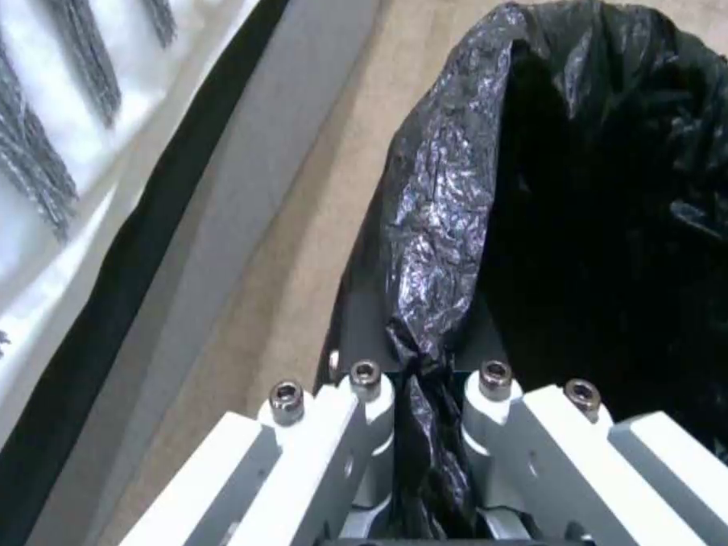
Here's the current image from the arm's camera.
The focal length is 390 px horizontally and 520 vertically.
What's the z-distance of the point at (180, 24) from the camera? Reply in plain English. The camera is 30.5 centimetres from the point at (180, 24).
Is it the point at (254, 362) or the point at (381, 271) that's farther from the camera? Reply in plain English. It would be the point at (254, 362).
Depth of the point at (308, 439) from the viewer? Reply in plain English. I'd say 7.6 centimetres.
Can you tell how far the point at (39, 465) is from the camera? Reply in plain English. 30.8 centimetres from the camera.
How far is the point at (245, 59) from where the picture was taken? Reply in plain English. Roughly 48.8 centimetres from the viewpoint.
